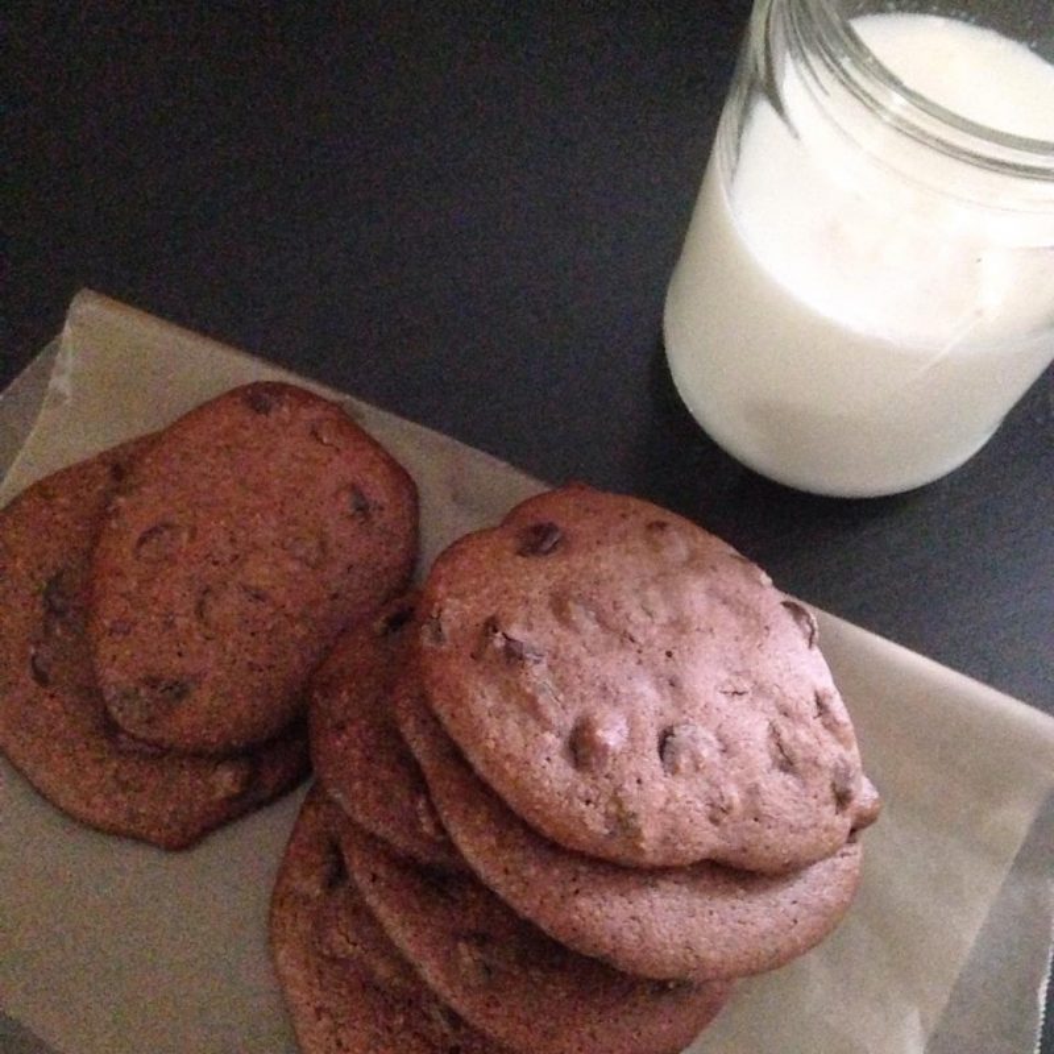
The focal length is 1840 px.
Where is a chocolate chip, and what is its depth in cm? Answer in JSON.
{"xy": [146, 700], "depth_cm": 33.3}
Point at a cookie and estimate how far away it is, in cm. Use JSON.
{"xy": [629, 896], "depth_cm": 29.8}
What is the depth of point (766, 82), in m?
0.330
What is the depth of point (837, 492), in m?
0.379
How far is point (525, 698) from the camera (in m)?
0.303
